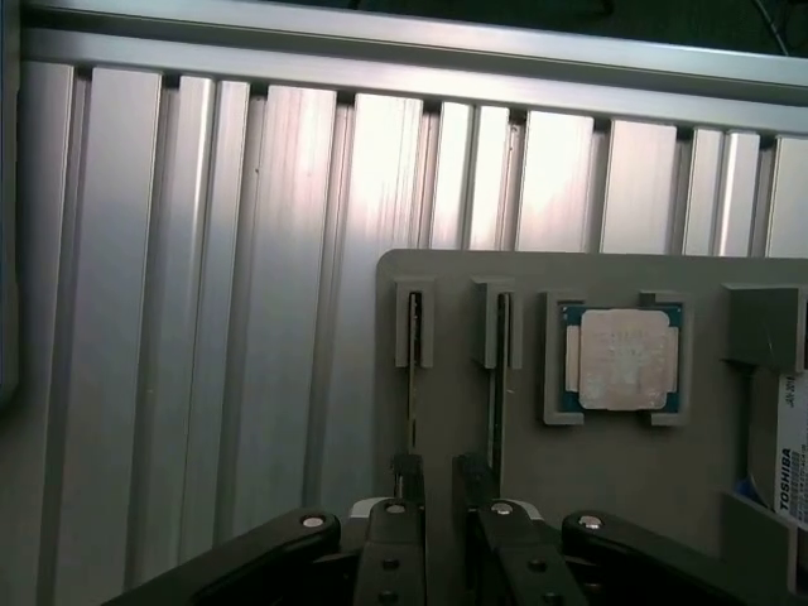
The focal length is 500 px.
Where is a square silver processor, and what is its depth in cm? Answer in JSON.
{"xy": [621, 350], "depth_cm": 21.0}
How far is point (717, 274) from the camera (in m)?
0.23
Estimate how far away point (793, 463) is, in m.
0.19
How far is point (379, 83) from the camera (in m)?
0.23
